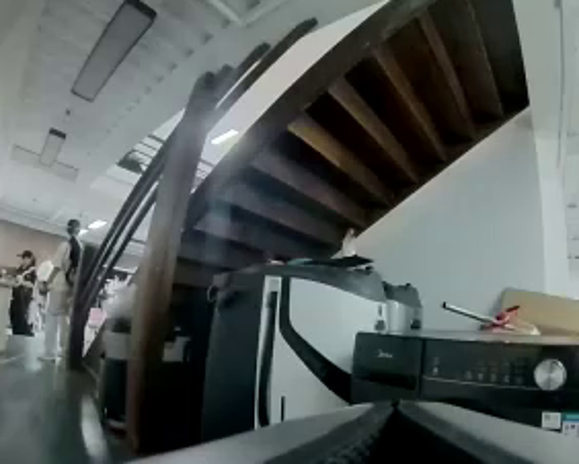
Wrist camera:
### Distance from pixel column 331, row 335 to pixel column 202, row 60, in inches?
84.0 in

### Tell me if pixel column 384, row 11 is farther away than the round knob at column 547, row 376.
yes

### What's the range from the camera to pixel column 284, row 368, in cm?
105.9 cm

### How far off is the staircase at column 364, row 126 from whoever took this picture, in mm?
1696 mm

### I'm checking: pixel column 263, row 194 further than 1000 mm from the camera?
yes

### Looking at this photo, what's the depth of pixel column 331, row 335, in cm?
103.9 cm

